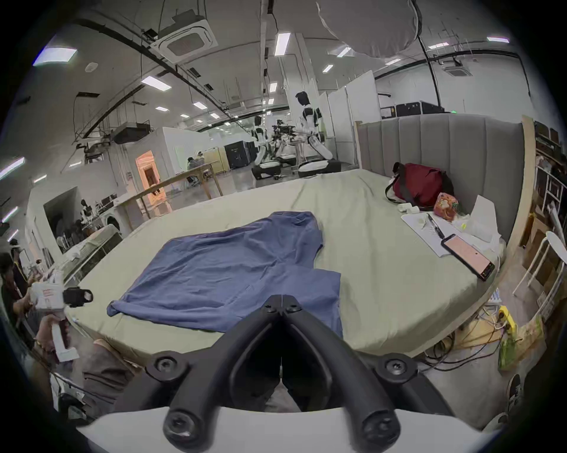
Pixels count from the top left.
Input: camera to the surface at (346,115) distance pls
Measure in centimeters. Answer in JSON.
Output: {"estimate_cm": 284.0}
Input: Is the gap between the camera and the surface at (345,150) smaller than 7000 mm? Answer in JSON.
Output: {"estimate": true}
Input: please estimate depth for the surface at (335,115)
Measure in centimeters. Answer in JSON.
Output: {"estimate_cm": 330.7}
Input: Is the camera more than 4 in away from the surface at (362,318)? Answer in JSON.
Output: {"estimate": true}
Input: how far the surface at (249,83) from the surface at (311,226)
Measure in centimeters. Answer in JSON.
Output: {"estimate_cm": 927.5}
